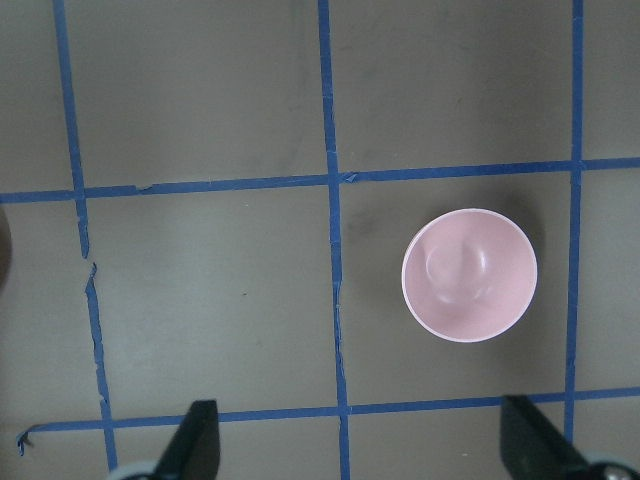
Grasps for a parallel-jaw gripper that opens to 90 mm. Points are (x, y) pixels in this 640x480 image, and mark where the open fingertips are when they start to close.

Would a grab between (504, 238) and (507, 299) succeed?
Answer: No

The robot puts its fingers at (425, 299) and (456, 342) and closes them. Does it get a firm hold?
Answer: No

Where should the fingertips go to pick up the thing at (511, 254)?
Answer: [[478, 261], [544, 284]]

